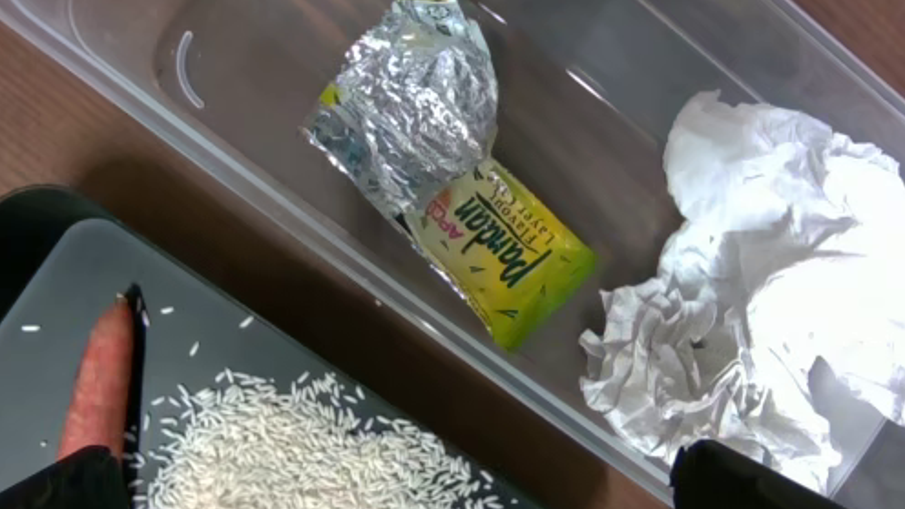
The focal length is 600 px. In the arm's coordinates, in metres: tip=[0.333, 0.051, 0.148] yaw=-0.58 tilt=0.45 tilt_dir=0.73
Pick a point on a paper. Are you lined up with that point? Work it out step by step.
Paper: at (798, 285)
Spot straight below the gripper: (345, 338)
Offset right in the image: about 0.155 m
Offset up in the image: about 0.026 m
Image right, in the arm's axes = (cos(yaw), sin(yaw)) = (cos(-0.58), sin(-0.58)) = (0.836, -0.548)
Image up, in the arm's axes = (-sin(yaw), cos(yaw)) = (0.548, 0.836)
Move = offset right * image right + offset up * image up = 0.155 * (0.836, -0.548) + 0.026 * (0.548, 0.836) = (0.144, -0.063) m
New position = tip + move = (0.333, 0.051) + (0.144, -0.063) = (0.477, -0.012) m
Distance to move = sqrt(0.144^2 + (-0.063)^2) = 0.157 m
Lined up (within 0.02 m)? 0.157 >= 0.02, so no
